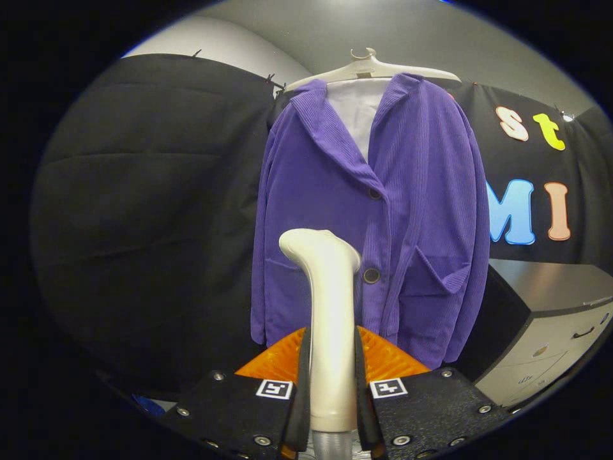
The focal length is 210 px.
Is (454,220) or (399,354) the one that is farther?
(454,220)

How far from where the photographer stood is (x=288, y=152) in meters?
0.313

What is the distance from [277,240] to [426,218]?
225 millimetres

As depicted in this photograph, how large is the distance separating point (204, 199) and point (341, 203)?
661 millimetres

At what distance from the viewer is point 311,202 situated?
0.303m

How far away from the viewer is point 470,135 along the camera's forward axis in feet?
0.709

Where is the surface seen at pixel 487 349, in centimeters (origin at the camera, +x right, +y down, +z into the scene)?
(33.0, 25.8, 21.1)

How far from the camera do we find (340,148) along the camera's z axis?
0.882ft

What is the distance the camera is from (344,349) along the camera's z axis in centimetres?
10.2

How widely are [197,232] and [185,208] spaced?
0.394 feet

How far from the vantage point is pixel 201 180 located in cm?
72.7

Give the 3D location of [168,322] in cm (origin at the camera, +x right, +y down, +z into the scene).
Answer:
(-56.7, 40.3, 61.8)

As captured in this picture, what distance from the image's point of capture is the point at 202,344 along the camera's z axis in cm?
70.7

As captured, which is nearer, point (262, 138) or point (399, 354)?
point (399, 354)

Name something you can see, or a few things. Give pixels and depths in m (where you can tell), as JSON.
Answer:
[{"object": "white hanger", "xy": [371, 69]}, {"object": "cream garment steamer", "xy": [329, 300], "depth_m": 0.135}, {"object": "purple corduroy jacket", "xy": [381, 217], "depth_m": 0.251}]

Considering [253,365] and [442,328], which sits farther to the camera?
[442,328]

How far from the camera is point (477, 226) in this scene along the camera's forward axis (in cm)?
22.7

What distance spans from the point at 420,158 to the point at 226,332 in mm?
1008
